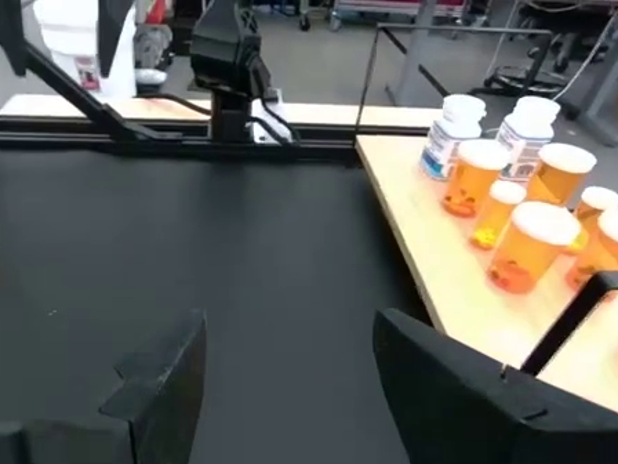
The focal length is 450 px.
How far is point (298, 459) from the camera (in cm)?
30.7
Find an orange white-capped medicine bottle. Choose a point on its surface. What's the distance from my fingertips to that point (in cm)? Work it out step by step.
Where the fingertips would meet: at (289, 325), depth ≈ 10.9 cm
Orange white-capped medicine bottle: at (506, 192), depth ≈ 38.2 cm
Ahead = object depth - fingertip depth = 38.2 - 10.9 = 27.3 cm
Right of the fingertips ≈ 21.5 cm
Down from the fingertips ≈ -6.7 cm
Straight-line distance = √(ahead² + right² + down²) = √(27.3² + 21.5² + (-6.7)²) = 35.4 cm
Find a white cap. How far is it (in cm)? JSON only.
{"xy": [542, 220], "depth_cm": 34.6}
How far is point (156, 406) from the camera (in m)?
0.07
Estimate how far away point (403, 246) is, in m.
0.42
